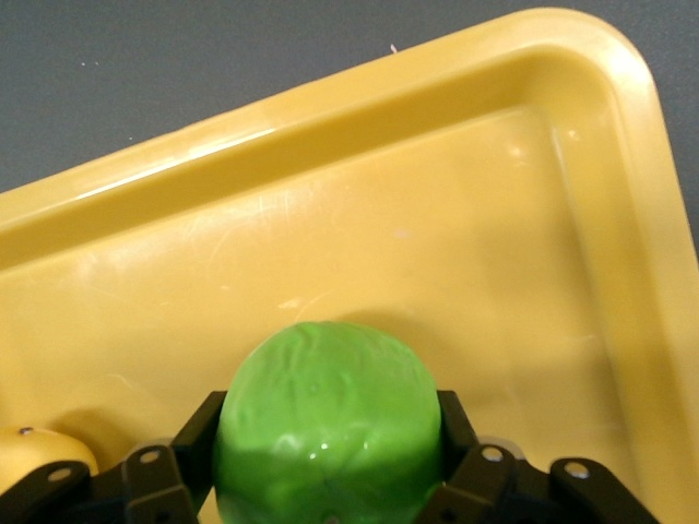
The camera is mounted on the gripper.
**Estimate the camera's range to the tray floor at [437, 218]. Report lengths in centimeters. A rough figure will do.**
17 centimeters or so.

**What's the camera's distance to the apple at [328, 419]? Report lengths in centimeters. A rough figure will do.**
It's roughly 11 centimeters from the lens.

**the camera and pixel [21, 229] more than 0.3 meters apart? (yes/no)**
no

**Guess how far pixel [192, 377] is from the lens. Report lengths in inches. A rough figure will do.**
It's roughly 8 inches from the lens.

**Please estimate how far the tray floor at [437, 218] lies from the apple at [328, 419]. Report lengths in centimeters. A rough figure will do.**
Somewhere around 10 centimeters.

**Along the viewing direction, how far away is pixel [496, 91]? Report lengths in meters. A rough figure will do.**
It's roughly 0.16 meters from the lens.

